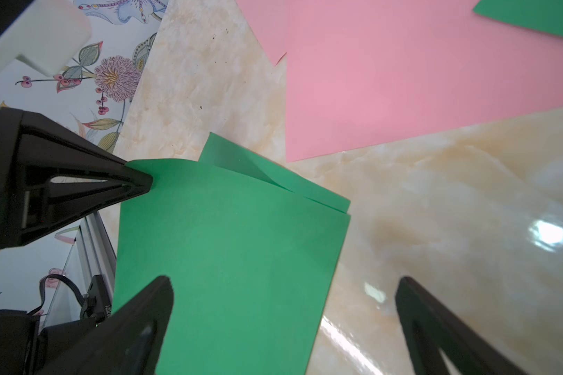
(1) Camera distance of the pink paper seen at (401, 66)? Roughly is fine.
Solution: Approximately 6 inches
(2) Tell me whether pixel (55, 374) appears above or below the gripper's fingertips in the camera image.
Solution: Below
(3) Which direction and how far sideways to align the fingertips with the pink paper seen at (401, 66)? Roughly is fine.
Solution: Right: 3 inches
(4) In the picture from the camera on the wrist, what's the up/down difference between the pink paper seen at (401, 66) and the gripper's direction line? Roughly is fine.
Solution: Up: 3 inches
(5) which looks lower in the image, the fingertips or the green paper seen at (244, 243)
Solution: The fingertips
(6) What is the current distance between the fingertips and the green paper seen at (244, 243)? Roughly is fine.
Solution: Approximately 4 inches
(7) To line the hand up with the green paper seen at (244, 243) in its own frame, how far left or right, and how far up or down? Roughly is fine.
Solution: Left: 1 inch, down: 2 inches
